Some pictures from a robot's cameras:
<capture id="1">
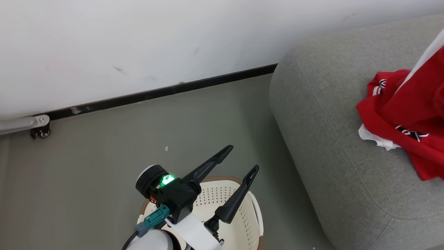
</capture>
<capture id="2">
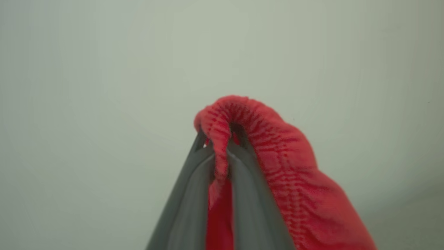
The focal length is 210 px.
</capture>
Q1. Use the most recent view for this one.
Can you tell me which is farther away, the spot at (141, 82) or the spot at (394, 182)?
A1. spot at (394, 182)

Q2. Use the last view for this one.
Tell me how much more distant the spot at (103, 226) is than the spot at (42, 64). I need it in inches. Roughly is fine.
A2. 6

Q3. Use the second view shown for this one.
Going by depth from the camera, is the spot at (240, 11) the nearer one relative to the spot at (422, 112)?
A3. Yes

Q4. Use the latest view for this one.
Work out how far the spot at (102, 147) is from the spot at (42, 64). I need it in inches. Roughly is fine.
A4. 11

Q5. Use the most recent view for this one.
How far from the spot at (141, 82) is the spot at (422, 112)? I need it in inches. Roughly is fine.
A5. 36

